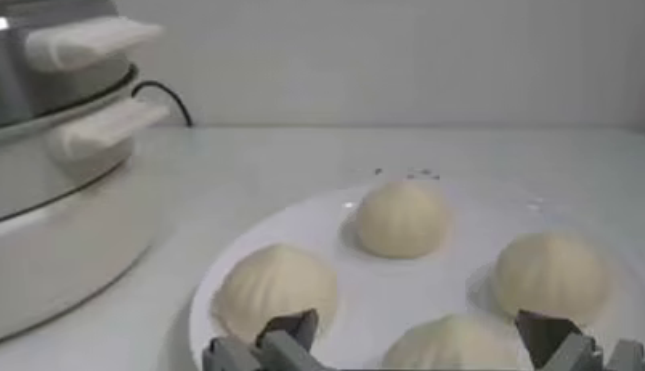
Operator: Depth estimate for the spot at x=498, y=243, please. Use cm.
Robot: About 42.9 cm.
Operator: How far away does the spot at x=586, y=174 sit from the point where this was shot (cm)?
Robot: I'd say 54.3 cm.
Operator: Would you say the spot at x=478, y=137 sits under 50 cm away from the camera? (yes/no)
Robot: No
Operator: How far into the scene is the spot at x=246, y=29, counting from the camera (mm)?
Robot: Roughly 735 mm.
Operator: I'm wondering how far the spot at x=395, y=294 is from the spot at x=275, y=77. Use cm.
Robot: Roughly 44.8 cm.
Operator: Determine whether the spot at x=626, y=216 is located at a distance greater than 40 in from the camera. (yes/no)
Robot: No
